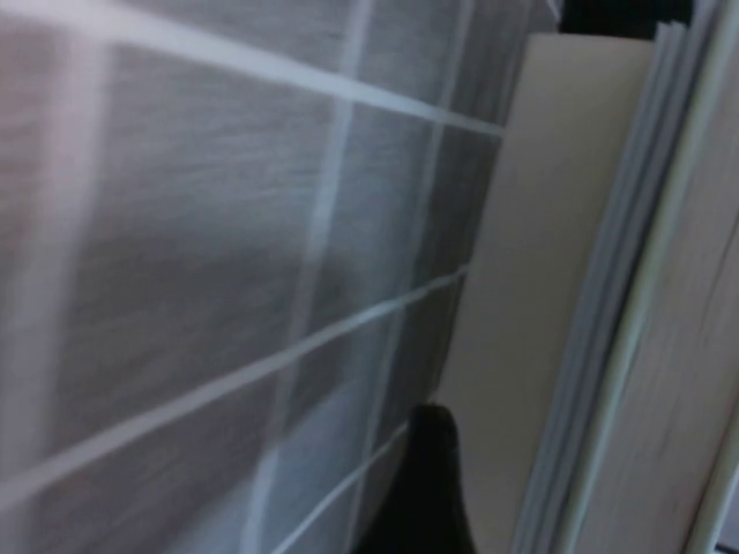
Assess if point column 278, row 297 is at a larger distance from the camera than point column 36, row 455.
yes

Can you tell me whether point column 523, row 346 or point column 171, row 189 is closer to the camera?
point column 171, row 189

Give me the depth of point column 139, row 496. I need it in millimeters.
94 millimetres

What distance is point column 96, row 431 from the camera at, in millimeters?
84 millimetres

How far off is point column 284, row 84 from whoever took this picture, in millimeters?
101 millimetres

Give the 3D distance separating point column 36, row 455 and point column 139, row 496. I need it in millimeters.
21 millimetres

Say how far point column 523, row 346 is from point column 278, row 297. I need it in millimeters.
97 millimetres

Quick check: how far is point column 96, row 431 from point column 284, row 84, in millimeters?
53 millimetres

